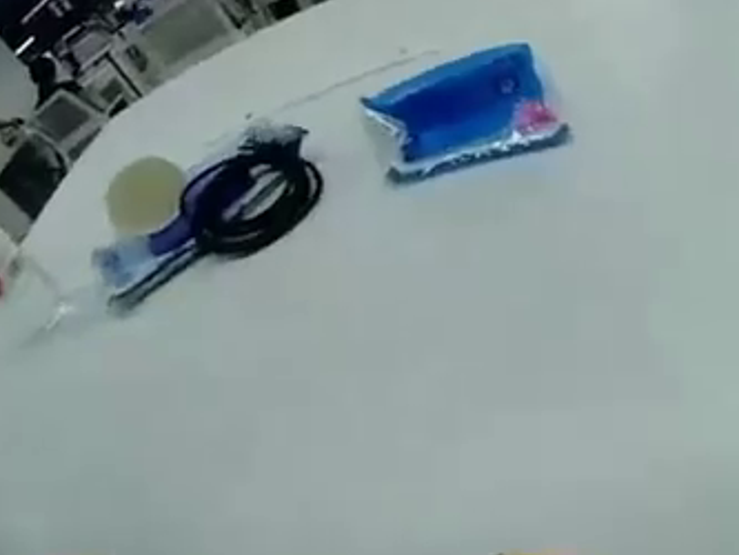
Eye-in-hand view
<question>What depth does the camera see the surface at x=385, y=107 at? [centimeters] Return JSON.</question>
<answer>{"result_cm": 32.3}</answer>
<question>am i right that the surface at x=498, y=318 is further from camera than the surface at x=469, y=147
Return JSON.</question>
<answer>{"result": false}</answer>
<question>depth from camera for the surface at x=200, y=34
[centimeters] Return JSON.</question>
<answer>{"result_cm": 214.8}</answer>
